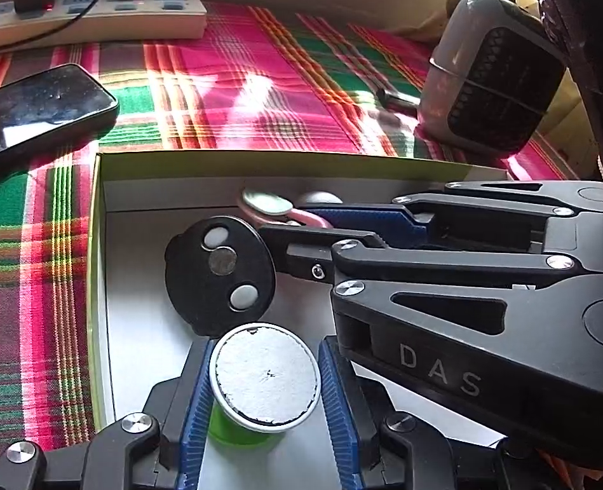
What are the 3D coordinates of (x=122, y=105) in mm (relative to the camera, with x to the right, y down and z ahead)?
(-109, -87, 213)

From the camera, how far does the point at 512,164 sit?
34.3cm

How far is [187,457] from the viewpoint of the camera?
7.1 centimetres

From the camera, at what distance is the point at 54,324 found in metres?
0.12

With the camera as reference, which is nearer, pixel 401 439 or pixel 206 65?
pixel 401 439

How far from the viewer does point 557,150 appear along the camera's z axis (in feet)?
2.59

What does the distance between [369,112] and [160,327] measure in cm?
23.4

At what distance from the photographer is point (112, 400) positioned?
0.11 meters

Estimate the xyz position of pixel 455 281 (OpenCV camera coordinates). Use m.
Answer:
(0.038, 0.009, 0.091)

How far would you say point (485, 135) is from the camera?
0.29 meters

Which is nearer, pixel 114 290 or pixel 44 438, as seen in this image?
pixel 44 438

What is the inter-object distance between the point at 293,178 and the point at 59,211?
0.11m

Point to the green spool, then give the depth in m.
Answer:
[263,382], 0.105 m

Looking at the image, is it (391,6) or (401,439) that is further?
(391,6)

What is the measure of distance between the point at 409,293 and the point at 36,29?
330 millimetres

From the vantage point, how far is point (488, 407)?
64mm

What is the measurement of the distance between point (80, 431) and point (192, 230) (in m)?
0.09

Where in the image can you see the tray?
(98, 300)

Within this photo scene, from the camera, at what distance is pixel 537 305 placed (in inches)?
2.70
